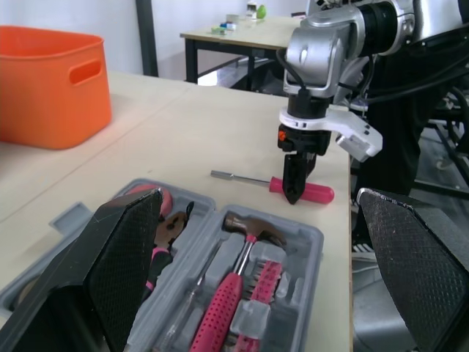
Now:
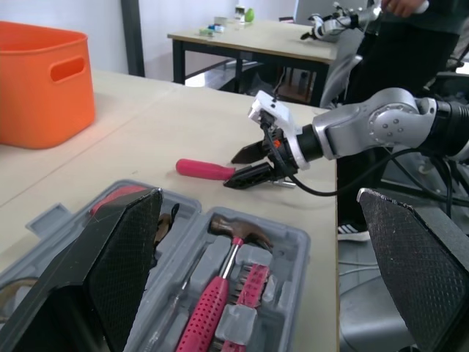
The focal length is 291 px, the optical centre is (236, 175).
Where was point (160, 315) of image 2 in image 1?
[176, 309]
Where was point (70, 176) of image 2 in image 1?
[89, 175]
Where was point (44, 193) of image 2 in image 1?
[65, 192]
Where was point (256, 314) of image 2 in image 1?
[269, 309]
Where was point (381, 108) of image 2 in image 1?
moved
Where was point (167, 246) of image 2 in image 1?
[183, 242]
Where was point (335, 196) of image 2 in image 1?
[348, 194]
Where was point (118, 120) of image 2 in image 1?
[133, 120]
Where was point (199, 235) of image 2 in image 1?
[214, 233]
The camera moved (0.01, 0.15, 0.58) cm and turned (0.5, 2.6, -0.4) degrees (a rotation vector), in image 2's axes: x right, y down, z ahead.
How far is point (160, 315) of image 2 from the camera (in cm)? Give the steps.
In image 1: (176, 309)
Lens distortion: small
With the camera's turn undone = (176, 309) rotated by (-0.5, -2.6, 0.4) degrees = (161, 313)
Parallax in y = 313 − 315 = -2 px, too small to triangulate
Depth by eye ≈ 23.3 cm
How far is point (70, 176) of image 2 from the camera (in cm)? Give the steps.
In image 1: (89, 175)
Lens distortion: small
With the camera's turn undone = (89, 175) rotated by (-0.5, -2.6, 0.4) degrees = (72, 176)
Parallax in x = 72 − 70 = 2 px, too small to triangulate
Depth by eye ≈ 39.4 cm
